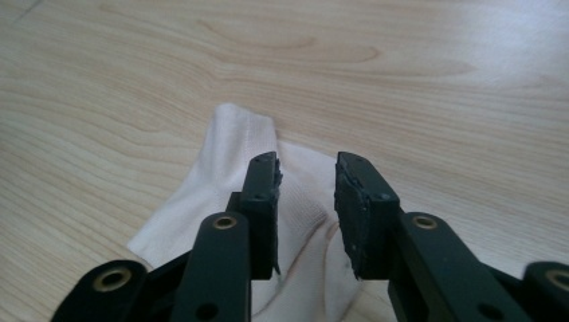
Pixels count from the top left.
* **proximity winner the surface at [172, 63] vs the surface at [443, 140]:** the surface at [443, 140]
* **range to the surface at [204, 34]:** 21.6 cm
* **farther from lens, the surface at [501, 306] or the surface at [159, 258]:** the surface at [159, 258]
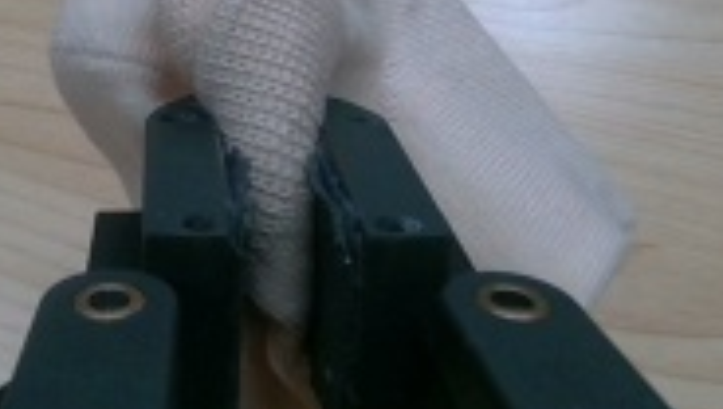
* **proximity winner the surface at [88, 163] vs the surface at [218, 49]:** the surface at [218, 49]
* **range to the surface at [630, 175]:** 24.7 cm
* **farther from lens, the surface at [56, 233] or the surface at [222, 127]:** the surface at [56, 233]
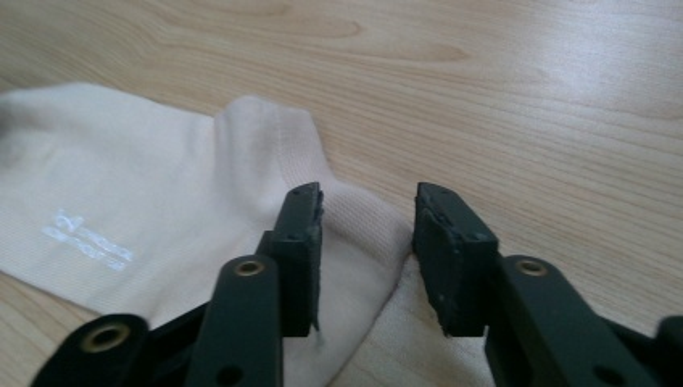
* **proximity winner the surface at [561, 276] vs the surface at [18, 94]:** the surface at [561, 276]
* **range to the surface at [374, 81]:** 14.8 cm
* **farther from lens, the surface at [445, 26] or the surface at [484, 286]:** the surface at [445, 26]
